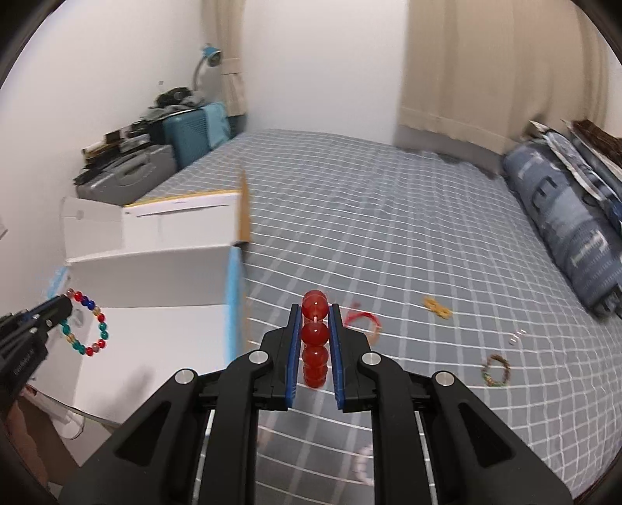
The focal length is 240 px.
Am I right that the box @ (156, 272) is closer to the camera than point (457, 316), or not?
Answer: yes
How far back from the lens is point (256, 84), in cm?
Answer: 104.6 cm
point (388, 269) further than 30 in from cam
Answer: no
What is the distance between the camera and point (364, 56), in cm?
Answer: 82.9 cm
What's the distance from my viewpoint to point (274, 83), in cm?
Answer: 102.5 cm
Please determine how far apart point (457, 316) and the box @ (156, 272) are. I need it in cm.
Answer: 50.4 cm
